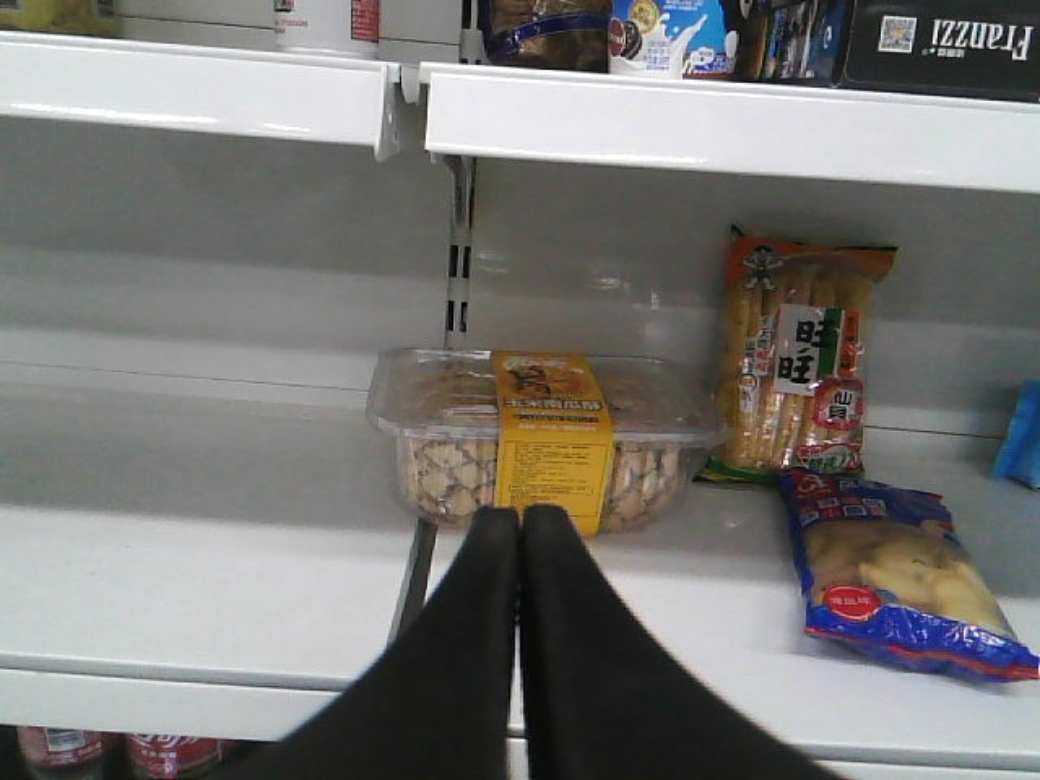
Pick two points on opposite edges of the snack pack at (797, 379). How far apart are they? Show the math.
True span ≈ 17.7 cm
Edge pixels: (788, 467), (812, 245)
Apparent span = √((812 − 788)² + (467 − 245)²) = 223 px
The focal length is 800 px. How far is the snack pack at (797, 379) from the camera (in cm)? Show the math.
Distance from the camera = focal length × true span ÷ apparent span = 800 × 17.7 ÷ 223 = 63.5 cm
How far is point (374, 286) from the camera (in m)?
0.697
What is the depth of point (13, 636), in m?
0.424
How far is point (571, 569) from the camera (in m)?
0.095
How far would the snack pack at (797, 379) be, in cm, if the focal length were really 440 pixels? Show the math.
Distance from the camera = focal length × true span ÷ apparent span = 440 × 17.7 ÷ 223 = 34.9 cm
